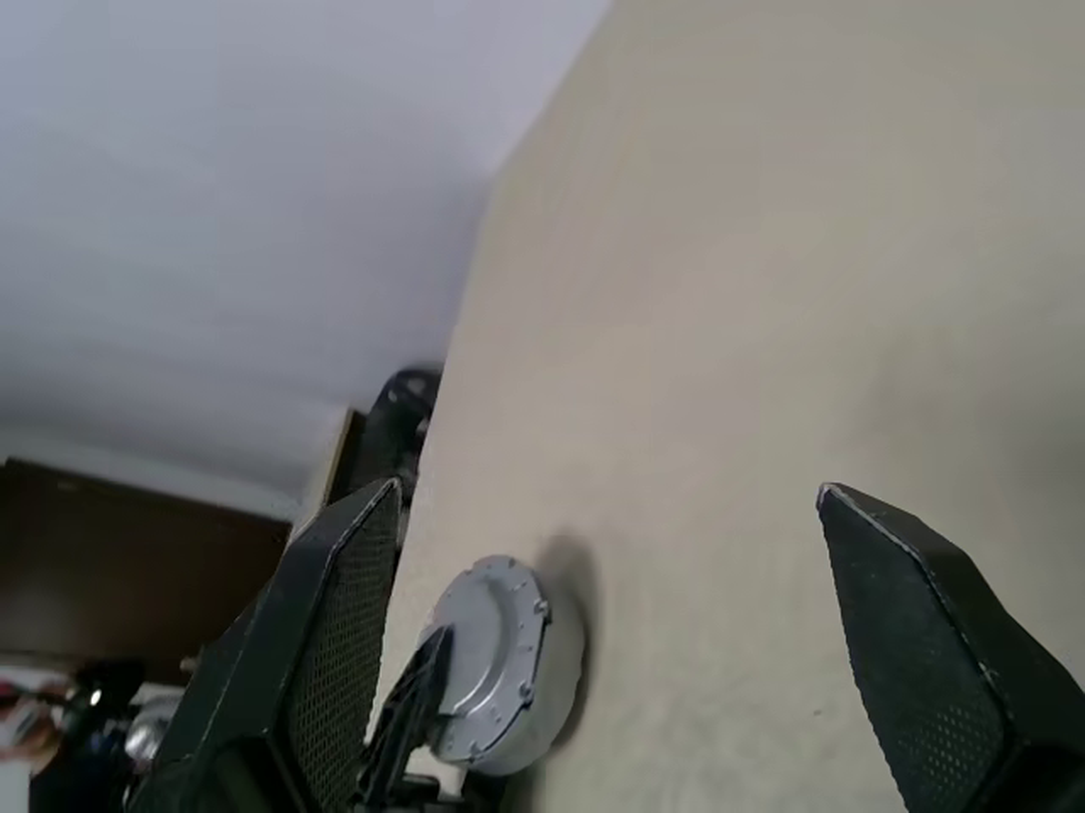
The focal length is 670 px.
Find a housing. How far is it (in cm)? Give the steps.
Pixel: (506, 659)
Endpoints: (451, 762), (541, 582)
Size in the image = √((541 - 451)² + (762 - 582)²) = 201 px
Real size ≈ 8.3 cm
Depth = focal length · real size / size in the image = 670 · 8.3 / 201 = 27.7 cm
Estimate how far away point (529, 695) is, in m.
0.264
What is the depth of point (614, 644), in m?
0.266
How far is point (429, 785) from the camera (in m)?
0.287
